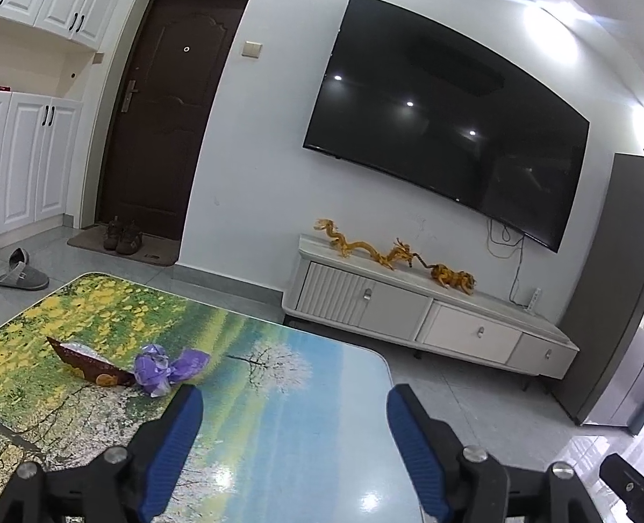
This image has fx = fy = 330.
In the depth comparison of the spot at column 237, row 277 and the spot at column 72, row 481, the closer one is the spot at column 72, row 481.
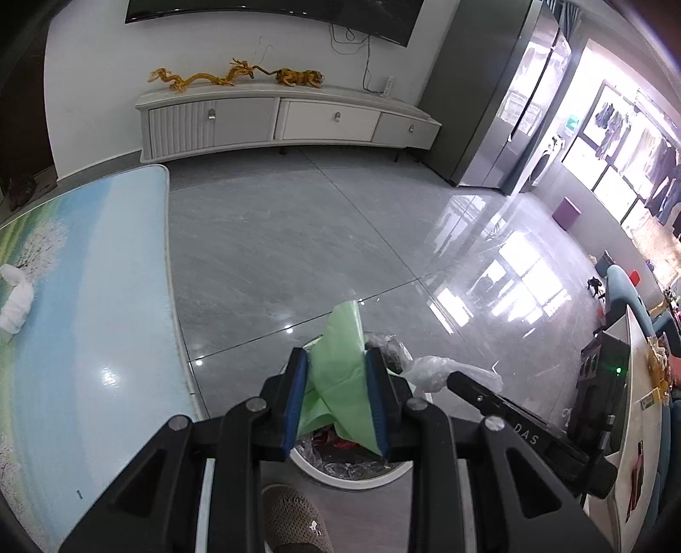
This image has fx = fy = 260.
In the depth comparison of the spot at column 515, row 312 and the spot at column 460, row 122, the closer one is the spot at column 515, row 312.
